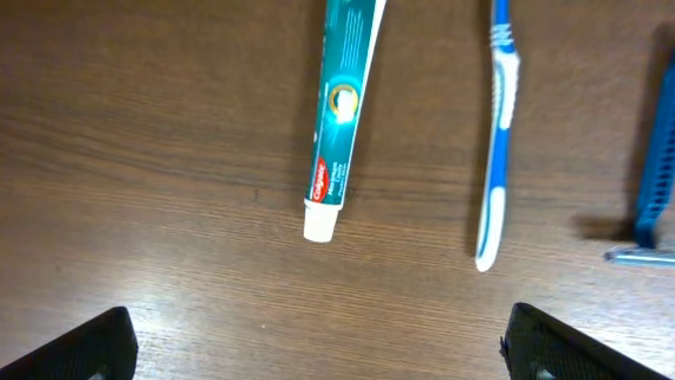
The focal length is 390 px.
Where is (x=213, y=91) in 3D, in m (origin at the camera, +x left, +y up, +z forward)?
(0.073, 0.057, 0.221)

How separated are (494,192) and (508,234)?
33mm

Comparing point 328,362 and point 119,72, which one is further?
point 328,362

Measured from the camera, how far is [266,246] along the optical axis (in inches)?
9.41

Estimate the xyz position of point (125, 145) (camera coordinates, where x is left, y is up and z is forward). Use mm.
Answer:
(132, 28, 233)

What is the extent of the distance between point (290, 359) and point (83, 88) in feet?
0.71

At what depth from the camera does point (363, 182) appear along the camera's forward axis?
8.84 inches

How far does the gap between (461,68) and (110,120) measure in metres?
0.21

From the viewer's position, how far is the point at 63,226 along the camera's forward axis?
249 mm

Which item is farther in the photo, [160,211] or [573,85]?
[160,211]

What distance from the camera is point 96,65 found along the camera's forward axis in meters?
0.22

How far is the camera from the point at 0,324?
27.2cm

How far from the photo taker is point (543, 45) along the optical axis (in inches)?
7.91

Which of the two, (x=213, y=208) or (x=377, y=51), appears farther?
(x=213, y=208)

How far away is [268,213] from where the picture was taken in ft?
0.77

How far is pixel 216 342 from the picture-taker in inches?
10.14

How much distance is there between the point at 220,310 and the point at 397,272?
119 millimetres

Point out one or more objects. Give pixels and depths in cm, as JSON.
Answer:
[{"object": "tube", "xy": [338, 107], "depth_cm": 19.7}]
